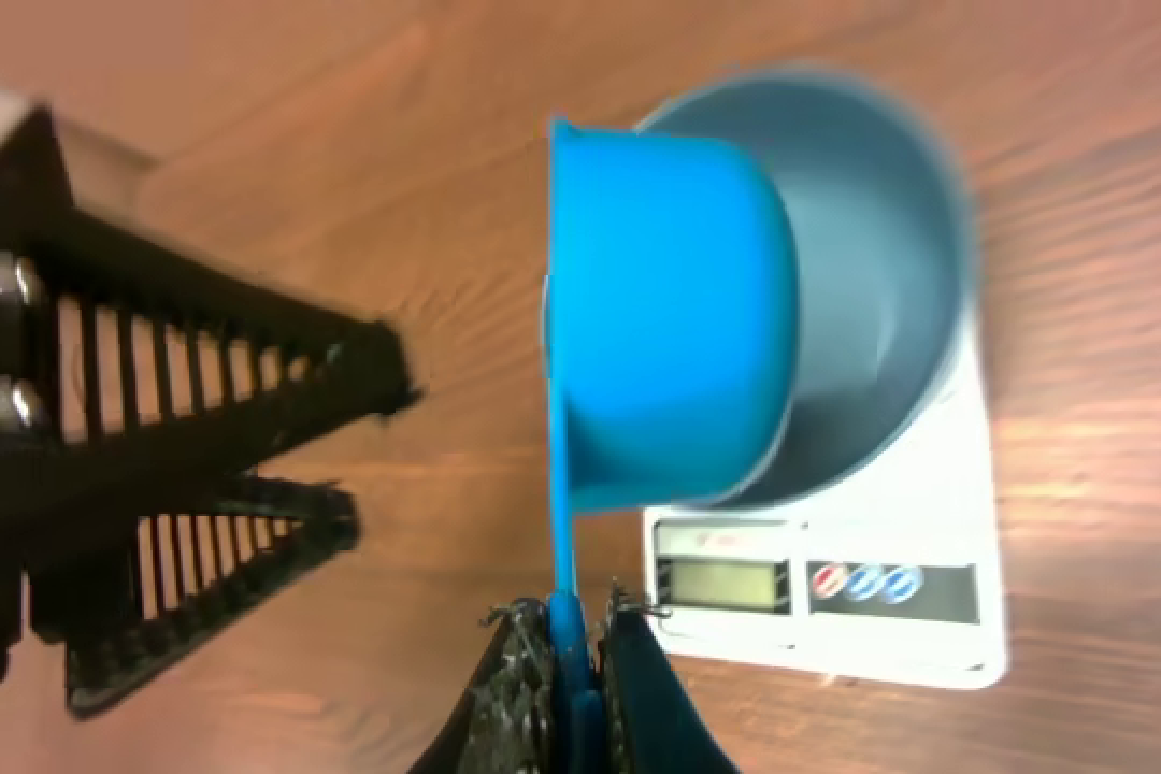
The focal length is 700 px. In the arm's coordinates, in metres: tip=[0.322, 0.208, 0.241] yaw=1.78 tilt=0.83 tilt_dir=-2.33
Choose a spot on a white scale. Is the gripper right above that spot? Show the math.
White scale: at (839, 581)
Going straight down, the gripper lands at: (892, 579)
Error right in the picture ≈ -0.022 m
Error up in the picture ≈ -0.002 m
Picture right, in the arm's axes = (cos(yaw), sin(yaw)) = (cos(1.78), sin(1.78)) = (-0.208, 0.978)
Picture up, in the arm's axes = (-sin(yaw), cos(yaw)) = (-0.978, -0.208)
Move = error right · picture right + error up · picture up = -0.022 · (-0.208, 0.978) + (-0.002) · (-0.978, -0.208) = (0.007, -0.021) m
Target = tip + move = (0.322, 0.208) + (0.007, -0.021) = (0.329, 0.187) m
Distance to move = √(0.007² + (-0.021)²) = 0.022 m
Lined up (within 0.02 m)? 0.022 ≥ 0.02, so no
